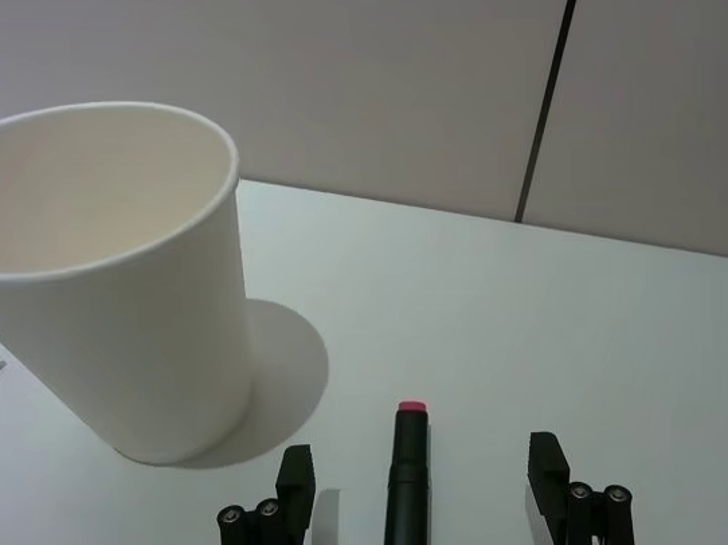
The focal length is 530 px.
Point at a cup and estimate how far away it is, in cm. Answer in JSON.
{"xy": [132, 286], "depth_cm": 15.0}
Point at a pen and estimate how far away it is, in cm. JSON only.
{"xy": [411, 453], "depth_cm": 20.7}
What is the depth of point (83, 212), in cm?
20.0
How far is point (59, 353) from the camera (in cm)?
15.7
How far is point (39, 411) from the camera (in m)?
0.239
